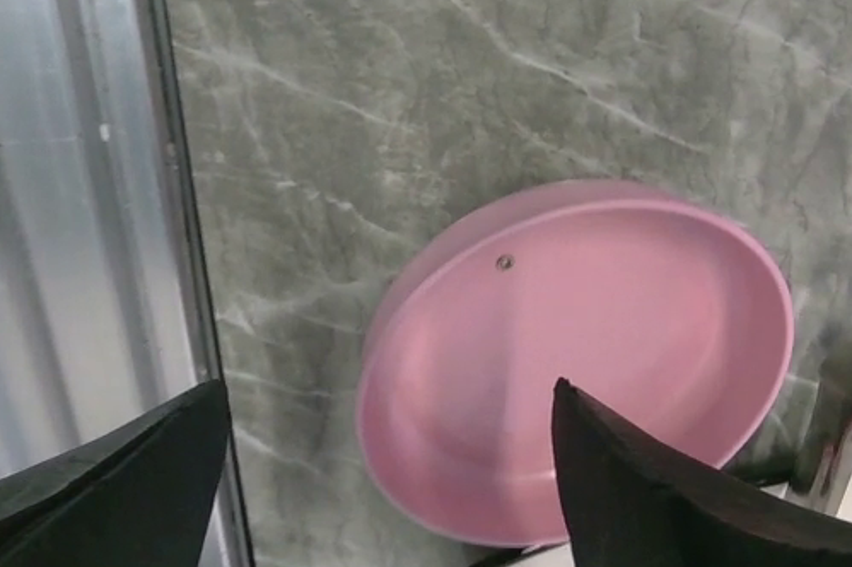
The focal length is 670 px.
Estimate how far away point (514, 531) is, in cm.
19.8
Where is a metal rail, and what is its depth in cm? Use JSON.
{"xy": [38, 253], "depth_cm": 18.2}
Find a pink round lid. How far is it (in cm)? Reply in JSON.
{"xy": [586, 364], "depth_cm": 19.3}
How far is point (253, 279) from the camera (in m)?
0.19
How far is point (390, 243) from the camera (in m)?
0.18
